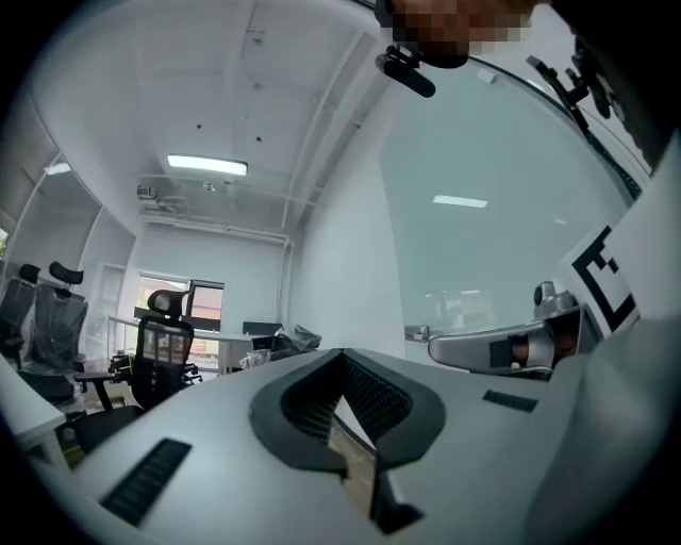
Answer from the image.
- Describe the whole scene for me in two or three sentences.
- A fisheye view of a white-walled office, with dark gripper fingers and a grey gripper body filling the foreground. Black office chairs with headrests stand on the left, and there's a window and a desk at the back. A large pale greenish glossy panel covers much of the right wall, and part of a black-and-white marker shows at the right edge.
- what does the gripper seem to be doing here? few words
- Unclear, gripper just held up in an office
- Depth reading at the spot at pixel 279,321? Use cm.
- The estimated depth of the spot at pixel 279,321 from the camera is 323 centimeters.
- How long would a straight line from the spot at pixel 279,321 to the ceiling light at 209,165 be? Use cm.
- The distance of the spot at pixel 279,321 from the ceiling light at 209,165 is about 305 centimeters.
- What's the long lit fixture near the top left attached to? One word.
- Ceiling
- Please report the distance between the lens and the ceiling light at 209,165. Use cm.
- Measured from the camera, the ceiling light at 209,165 is 155 centimeters away.
